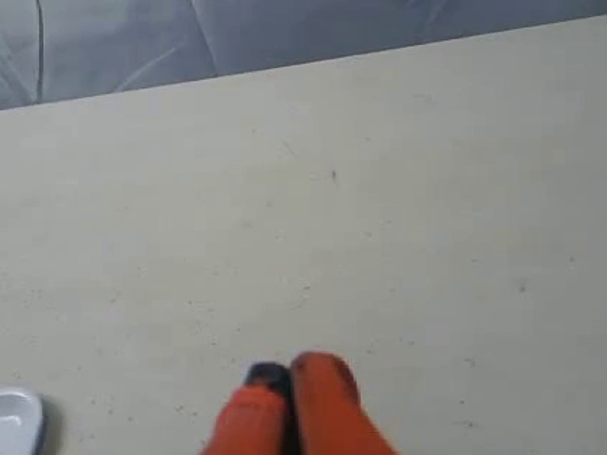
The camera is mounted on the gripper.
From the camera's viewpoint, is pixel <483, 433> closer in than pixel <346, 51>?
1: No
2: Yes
2
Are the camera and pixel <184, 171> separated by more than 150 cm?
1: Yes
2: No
2
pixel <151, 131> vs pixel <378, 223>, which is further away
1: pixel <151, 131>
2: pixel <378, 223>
1
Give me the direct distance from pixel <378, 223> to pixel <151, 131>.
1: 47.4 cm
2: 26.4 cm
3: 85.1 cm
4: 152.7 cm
2
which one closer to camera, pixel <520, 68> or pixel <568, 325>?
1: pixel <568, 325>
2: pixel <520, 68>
1
